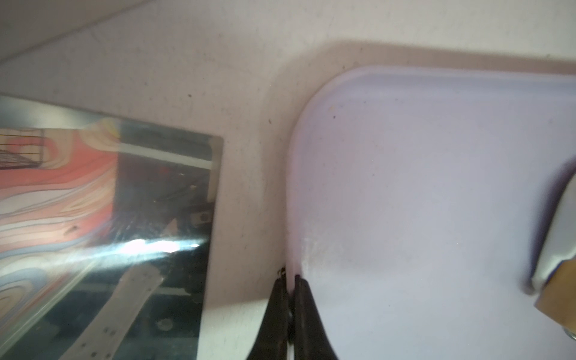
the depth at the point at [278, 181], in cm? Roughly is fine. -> 9 cm
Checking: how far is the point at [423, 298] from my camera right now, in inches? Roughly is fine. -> 5 in
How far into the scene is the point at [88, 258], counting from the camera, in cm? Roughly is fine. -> 7 cm
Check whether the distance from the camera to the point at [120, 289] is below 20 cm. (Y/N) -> Y
